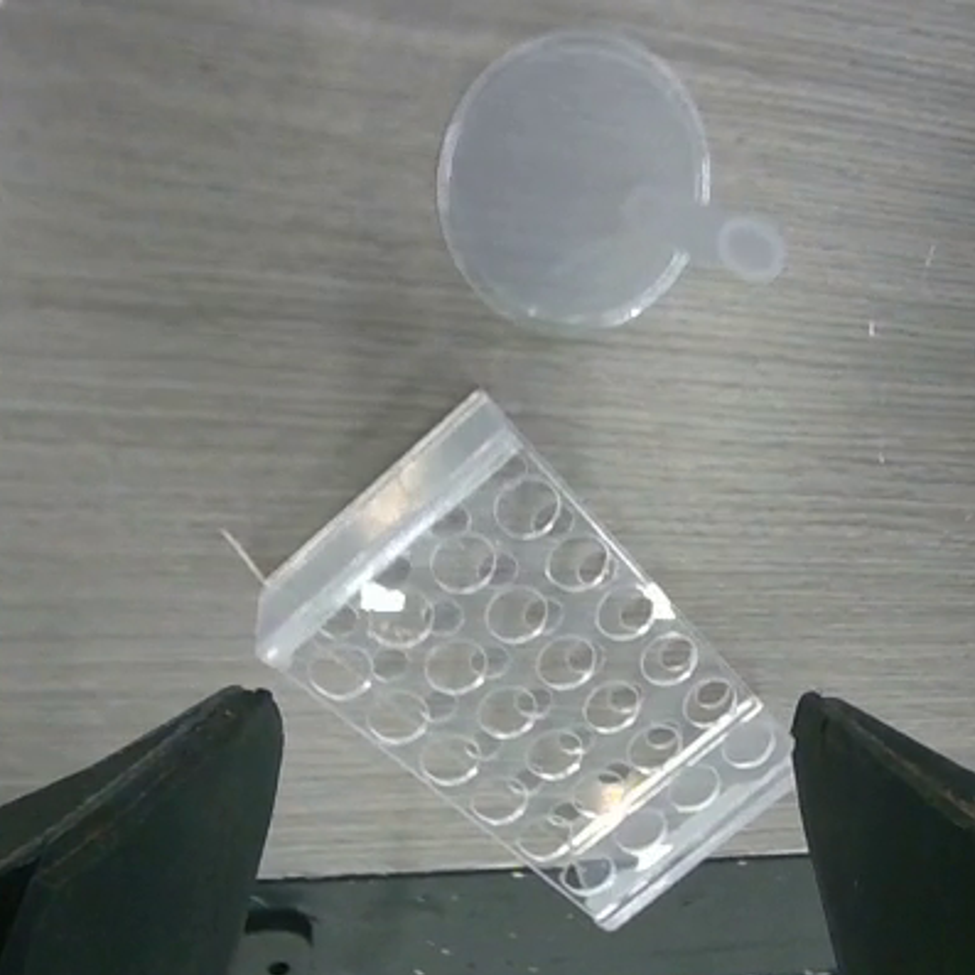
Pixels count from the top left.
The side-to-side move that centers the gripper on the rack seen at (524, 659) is 0.004 m left.
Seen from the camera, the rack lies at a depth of 0.255 m.
